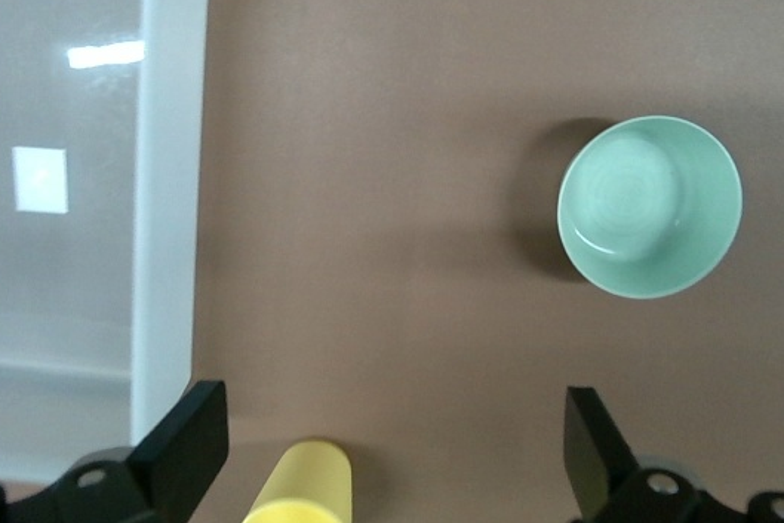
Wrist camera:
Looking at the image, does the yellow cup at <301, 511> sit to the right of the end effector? no
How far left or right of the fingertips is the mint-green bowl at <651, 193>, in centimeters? 16.6 cm right
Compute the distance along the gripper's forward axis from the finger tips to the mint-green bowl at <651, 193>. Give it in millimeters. about 250 mm
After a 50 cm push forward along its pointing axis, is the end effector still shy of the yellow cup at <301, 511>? no
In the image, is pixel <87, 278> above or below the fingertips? above
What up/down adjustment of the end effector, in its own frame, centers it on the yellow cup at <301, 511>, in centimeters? 17.5 cm down
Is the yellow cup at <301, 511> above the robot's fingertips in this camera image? no
